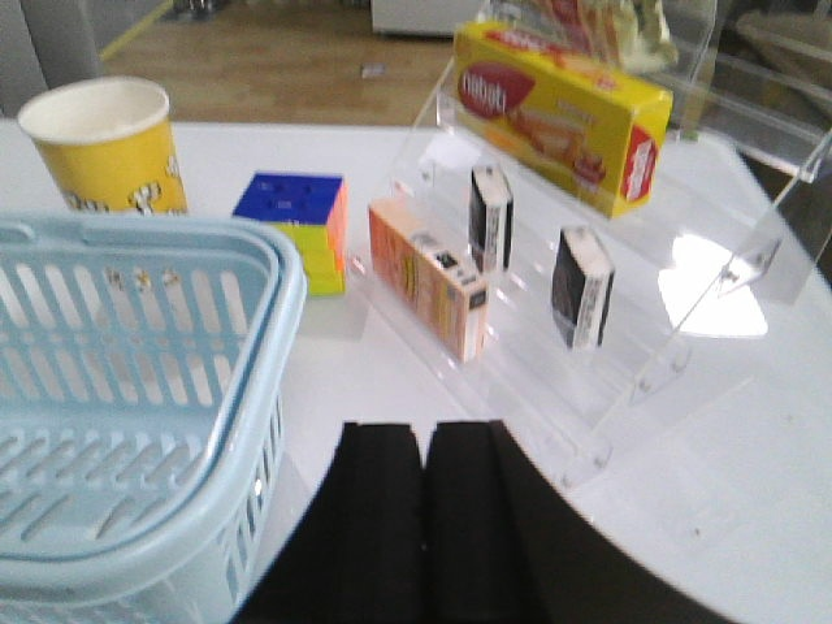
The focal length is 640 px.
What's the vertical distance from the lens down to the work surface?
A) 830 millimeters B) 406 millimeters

B

